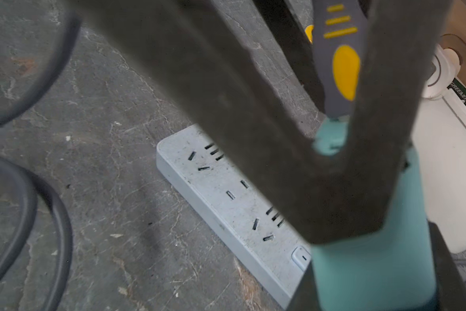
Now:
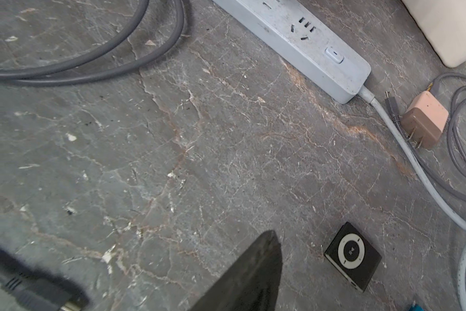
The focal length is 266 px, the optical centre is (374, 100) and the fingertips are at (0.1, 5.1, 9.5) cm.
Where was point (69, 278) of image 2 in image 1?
out of view
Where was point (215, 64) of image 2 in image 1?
[141, 278]
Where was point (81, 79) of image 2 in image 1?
out of view
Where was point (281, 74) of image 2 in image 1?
[230, 285]
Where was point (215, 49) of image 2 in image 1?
[150, 253]
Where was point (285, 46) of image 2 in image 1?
[240, 249]
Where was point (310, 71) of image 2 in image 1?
[268, 283]
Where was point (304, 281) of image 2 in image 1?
out of view
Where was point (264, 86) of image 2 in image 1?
[200, 309]
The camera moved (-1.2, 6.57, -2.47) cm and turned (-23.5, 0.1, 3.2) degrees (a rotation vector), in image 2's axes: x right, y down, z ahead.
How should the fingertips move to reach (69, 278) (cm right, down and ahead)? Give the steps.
In image 1: out of view, so can't triangulate
Depth by eye ~ 14.4 cm
Right of the camera ~ -16.5 cm
Down from the camera ~ 9.0 cm
Offset = (right, down, depth) - fingertips = (-16.5, 9.0, 14.4) - (0.1, 5.1, 9.5) = (-16.6, 3.9, 4.9) cm
Between the fingers? no
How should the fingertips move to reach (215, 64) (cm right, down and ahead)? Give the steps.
In image 1: (141, 278)
Lens distortion: small, but non-square pixels can throw off triangulation
Depth by eye ~ 22.5 cm
Right of the camera ~ -13.4 cm
Down from the camera ~ -2.8 cm
Offset = (right, down, depth) - fingertips = (-13.4, -2.8, 22.5) - (0.1, 5.1, 9.5) = (-13.5, -7.9, 13.0) cm
Between the fingers? no
